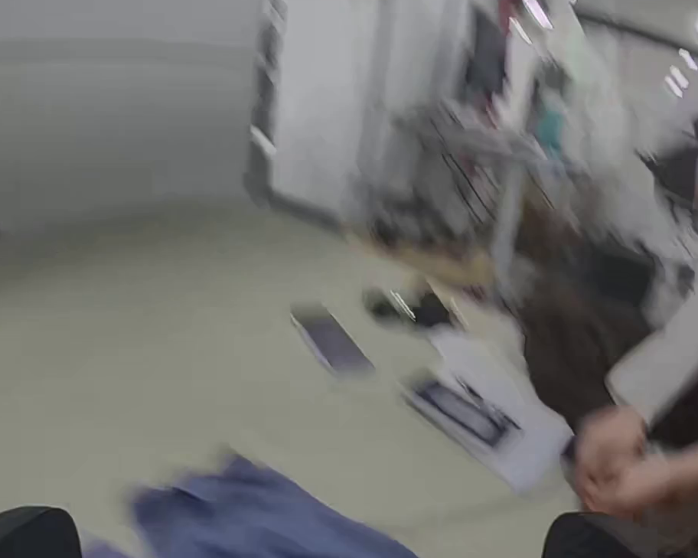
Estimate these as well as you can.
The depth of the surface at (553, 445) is 59.0 cm.
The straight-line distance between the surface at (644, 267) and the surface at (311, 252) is 130.8 cm.
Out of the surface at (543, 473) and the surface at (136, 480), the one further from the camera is the surface at (543, 473).
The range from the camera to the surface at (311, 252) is 112.2 cm.
